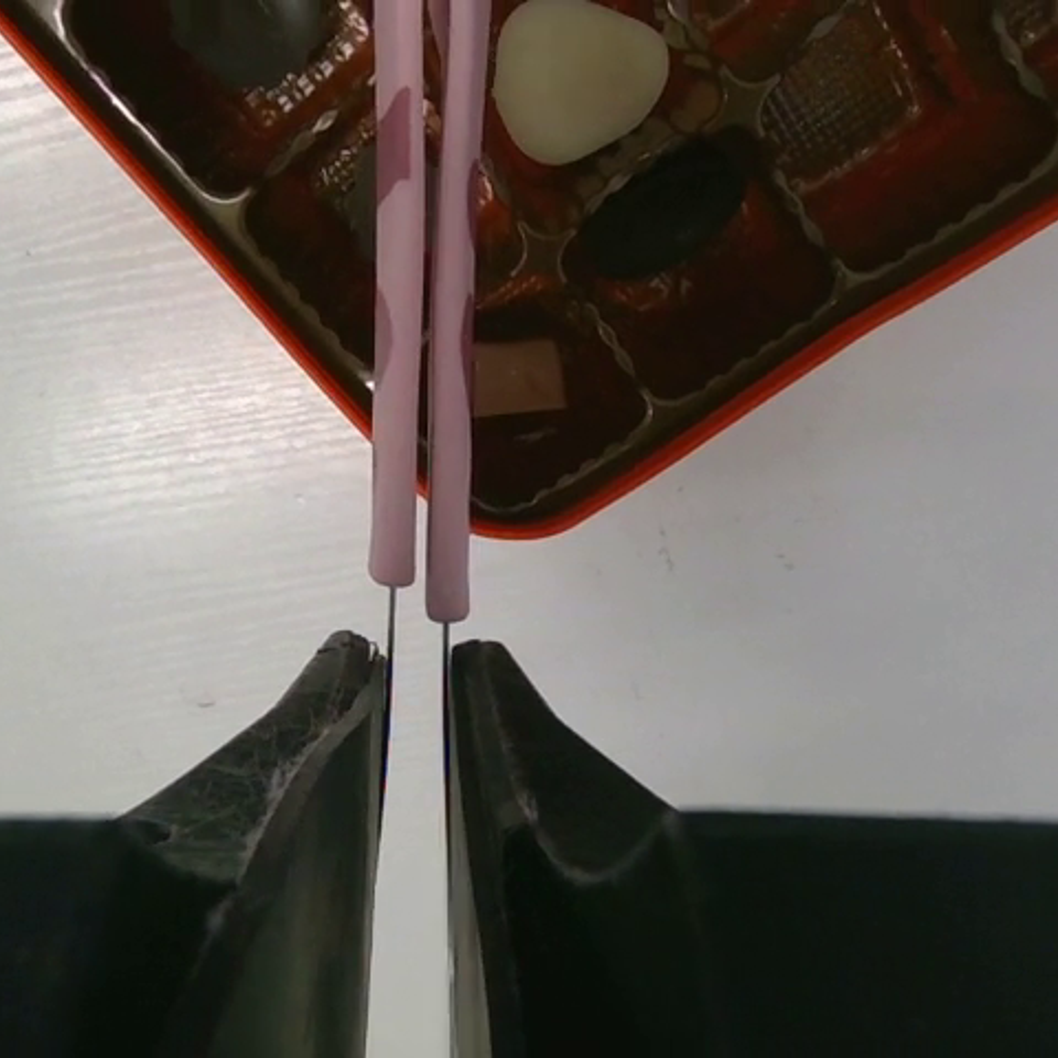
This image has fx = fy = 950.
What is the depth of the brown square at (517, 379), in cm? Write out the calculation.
True span ≈ 1.5 cm
Edge pixels: (514, 343), (521, 413)
Span in the image = √((521 - 514)² + (413 - 343)²) = 70 px
Depth = focal length · true span / span in the image = 950 · 1.5 / 70 = 20.4 cm
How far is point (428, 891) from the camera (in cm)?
35.8
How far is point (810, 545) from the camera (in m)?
0.276
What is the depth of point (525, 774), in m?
0.084
